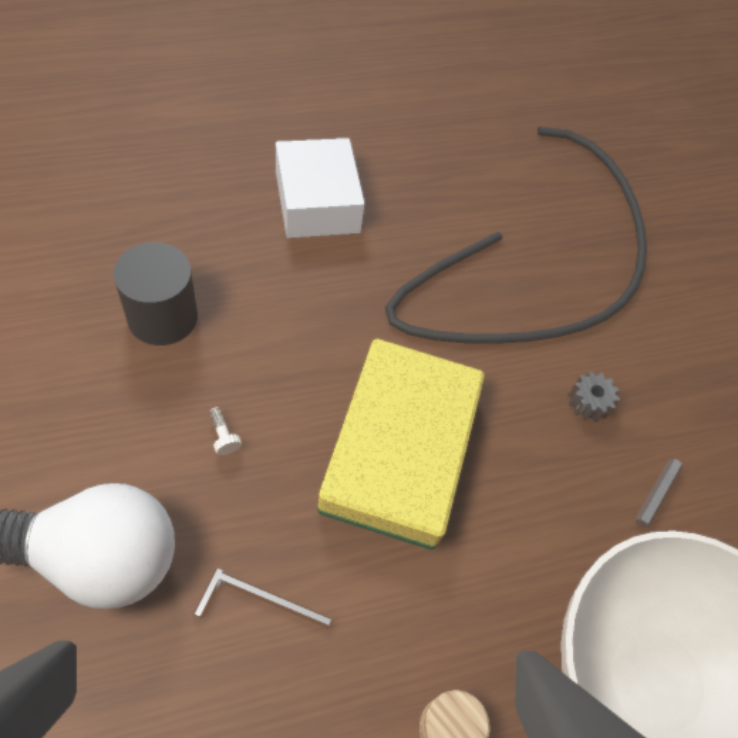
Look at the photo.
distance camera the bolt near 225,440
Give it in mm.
The camera is 411 mm from the bolt near 225,440.
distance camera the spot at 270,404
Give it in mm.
The camera is 440 mm from the spot at 270,404.
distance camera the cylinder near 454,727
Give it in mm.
The camera is 345 mm from the cylinder near 454,727.
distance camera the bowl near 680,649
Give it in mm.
The camera is 390 mm from the bowl near 680,649.
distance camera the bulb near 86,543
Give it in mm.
The camera is 334 mm from the bulb near 86,543.
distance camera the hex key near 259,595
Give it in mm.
The camera is 381 mm from the hex key near 259,595.
